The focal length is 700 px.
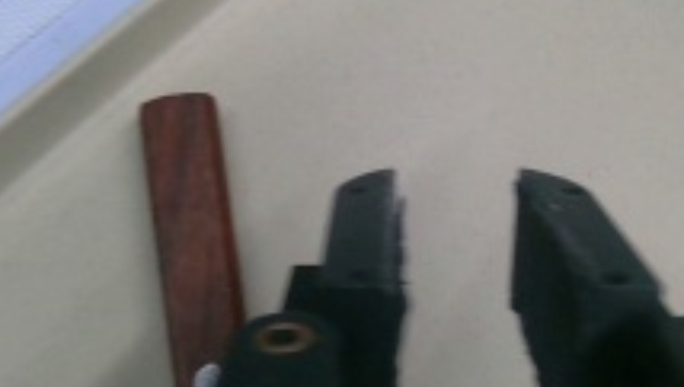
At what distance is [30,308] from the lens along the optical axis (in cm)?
14.2

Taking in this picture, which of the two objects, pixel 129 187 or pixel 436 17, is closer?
pixel 129 187

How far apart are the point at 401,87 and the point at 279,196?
0.041 metres

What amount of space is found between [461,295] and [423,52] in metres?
0.062

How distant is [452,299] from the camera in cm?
14.7

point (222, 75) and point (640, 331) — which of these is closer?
point (640, 331)

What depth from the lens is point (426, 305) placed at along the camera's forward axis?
147 mm

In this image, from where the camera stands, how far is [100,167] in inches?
6.10

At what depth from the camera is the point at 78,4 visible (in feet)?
0.571

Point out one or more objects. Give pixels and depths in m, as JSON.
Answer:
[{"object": "knife", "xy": [193, 241], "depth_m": 0.139}]

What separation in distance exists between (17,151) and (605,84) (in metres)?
0.138

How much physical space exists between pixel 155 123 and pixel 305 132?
0.108 feet

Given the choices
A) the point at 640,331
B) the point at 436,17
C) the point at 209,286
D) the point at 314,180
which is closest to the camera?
the point at 640,331

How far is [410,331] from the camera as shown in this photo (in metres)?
0.144

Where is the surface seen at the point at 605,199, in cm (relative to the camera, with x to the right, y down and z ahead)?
(6.2, 0.1, 15.9)

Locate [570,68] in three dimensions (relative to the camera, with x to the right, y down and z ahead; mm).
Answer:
(59, -32, 173)

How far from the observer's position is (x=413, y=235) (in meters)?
0.153

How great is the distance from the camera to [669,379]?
0.065m
